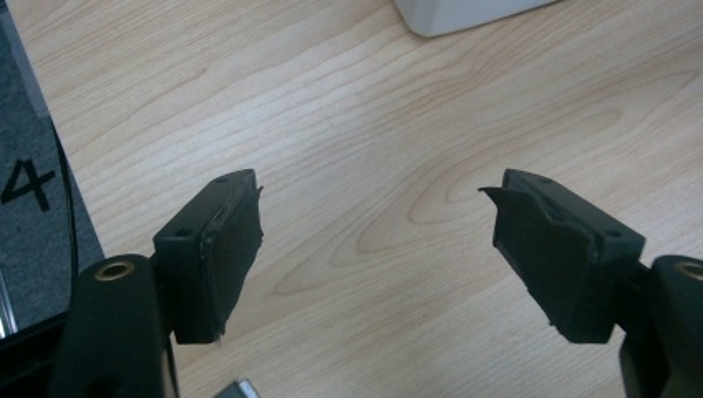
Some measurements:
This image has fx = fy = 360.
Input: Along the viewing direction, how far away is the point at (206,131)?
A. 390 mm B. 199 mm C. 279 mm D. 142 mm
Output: B
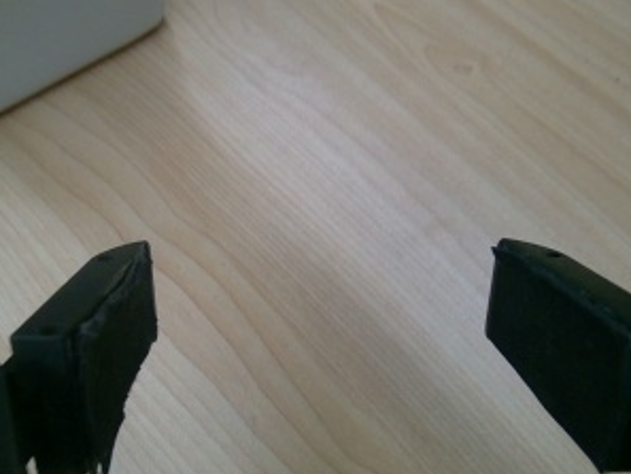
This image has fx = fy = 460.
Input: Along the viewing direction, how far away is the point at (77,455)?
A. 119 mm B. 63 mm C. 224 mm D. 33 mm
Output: B
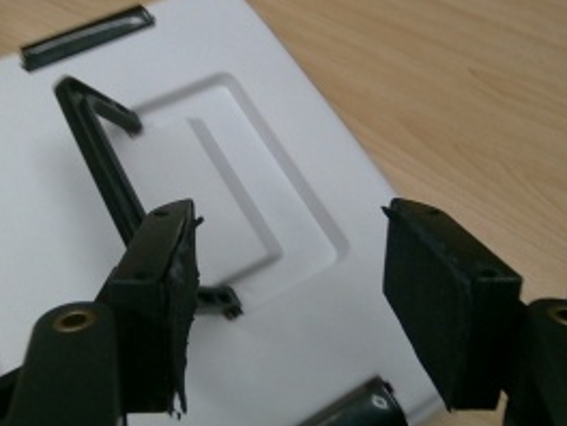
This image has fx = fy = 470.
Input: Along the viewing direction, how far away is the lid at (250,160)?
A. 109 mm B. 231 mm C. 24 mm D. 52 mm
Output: B
